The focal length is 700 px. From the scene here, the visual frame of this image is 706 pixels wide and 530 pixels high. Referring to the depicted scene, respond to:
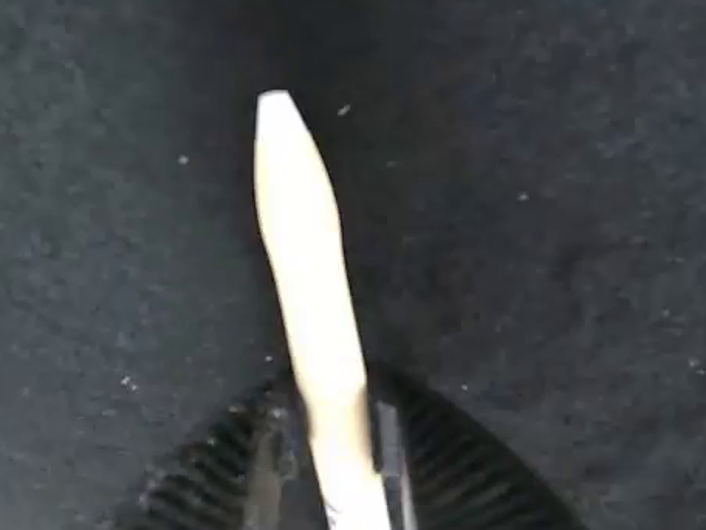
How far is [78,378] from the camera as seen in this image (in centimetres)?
12.4

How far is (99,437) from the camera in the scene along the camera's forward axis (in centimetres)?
13.0

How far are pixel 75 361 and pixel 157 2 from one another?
2.44 inches

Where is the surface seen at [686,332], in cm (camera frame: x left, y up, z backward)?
(-5.4, -1.1, -11.2)

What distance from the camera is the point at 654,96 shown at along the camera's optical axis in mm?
96

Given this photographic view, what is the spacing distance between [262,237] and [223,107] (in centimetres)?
2.0

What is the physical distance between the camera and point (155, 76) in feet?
0.324

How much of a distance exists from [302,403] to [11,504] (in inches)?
2.61

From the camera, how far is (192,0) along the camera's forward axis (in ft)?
0.309

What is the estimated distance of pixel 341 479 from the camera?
0.122 meters

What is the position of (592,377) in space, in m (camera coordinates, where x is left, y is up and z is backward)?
(-0.040, -0.019, -0.117)

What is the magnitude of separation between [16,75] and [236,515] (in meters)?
0.067

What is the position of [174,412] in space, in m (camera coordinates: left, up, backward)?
(0.032, -0.026, -0.126)

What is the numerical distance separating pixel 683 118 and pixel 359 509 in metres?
0.083

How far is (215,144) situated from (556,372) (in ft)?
0.217

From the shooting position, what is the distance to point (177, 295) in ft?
0.377

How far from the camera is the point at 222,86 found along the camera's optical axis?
9.9 cm

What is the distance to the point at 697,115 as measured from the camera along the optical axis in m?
0.096
